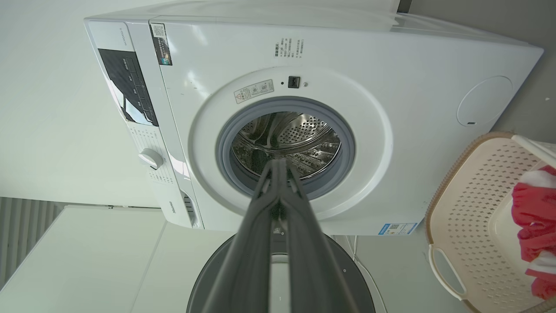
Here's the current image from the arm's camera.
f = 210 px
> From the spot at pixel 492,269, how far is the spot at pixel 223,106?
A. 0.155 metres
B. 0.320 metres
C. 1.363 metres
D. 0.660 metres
D. 0.660 metres
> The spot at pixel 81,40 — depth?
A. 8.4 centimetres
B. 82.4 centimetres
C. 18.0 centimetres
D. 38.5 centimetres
B. 82.4 centimetres
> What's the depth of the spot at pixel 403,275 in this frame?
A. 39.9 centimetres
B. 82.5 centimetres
B. 82.5 centimetres
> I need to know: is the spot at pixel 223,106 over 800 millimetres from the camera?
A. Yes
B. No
B. No
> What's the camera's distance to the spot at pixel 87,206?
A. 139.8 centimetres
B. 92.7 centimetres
A. 139.8 centimetres
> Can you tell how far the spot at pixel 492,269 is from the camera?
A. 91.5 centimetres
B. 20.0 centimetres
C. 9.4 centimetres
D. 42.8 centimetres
D. 42.8 centimetres
